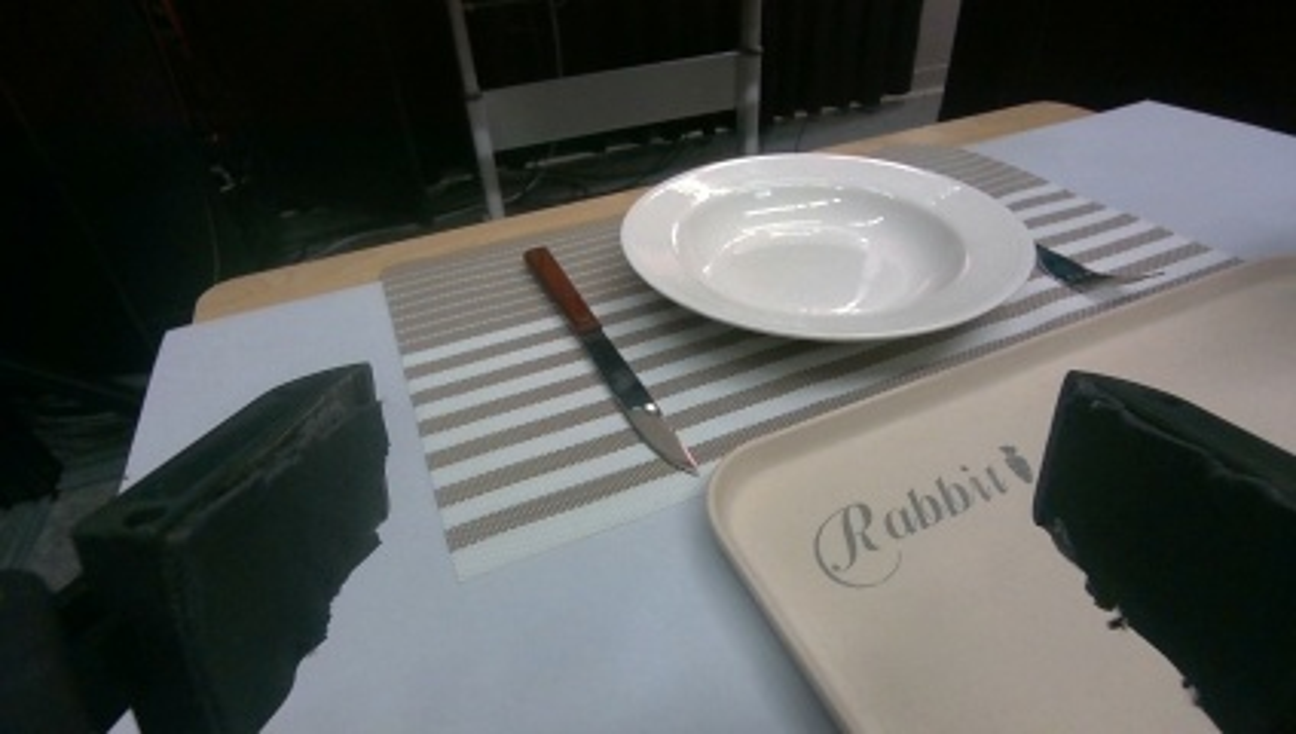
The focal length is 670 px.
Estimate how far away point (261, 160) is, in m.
1.718
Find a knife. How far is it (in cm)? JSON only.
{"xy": [637, 405], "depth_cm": 30.0}
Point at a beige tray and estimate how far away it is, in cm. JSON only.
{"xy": [946, 634], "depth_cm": 20.5}
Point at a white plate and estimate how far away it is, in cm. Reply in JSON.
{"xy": [835, 249], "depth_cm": 39.6}
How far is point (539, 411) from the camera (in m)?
0.302
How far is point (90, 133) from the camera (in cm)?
99.5
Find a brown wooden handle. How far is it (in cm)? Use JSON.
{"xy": [545, 270], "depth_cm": 38.6}
